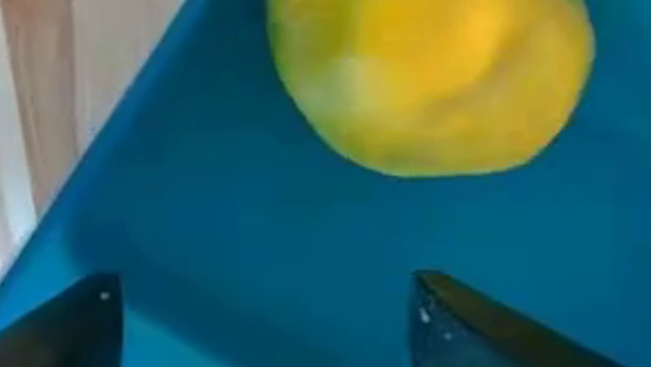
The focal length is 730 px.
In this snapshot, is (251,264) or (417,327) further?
(251,264)

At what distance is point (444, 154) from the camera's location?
0.141 metres

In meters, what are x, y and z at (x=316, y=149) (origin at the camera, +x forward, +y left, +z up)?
(0.177, 0.003, 0.008)

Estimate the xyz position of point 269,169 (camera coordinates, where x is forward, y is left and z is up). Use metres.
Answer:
(0.174, 0.014, 0.003)

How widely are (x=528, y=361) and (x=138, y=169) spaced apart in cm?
10.9

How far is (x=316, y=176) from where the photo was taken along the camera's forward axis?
179 mm

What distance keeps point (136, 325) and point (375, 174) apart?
0.228 feet

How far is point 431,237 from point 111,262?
3.19 inches

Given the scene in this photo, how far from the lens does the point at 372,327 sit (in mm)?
193

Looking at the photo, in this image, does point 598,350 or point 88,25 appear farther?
point 598,350

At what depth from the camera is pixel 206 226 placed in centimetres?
17.3

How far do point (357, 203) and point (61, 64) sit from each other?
78 mm

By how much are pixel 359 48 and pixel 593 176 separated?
0.323 feet

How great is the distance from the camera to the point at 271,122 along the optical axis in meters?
0.171

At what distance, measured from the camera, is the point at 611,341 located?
0.217 meters

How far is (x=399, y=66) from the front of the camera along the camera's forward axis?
0.130m

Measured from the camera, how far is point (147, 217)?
0.168 m

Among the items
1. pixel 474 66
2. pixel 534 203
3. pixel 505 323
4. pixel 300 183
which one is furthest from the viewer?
pixel 534 203

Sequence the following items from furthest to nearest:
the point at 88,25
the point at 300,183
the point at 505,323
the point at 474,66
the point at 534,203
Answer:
the point at 534,203, the point at 300,183, the point at 88,25, the point at 474,66, the point at 505,323

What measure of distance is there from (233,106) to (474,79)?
0.188 feet

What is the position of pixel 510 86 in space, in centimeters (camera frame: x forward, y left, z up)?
(13.9, -3.3, 1.8)

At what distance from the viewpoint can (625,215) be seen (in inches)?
8.19
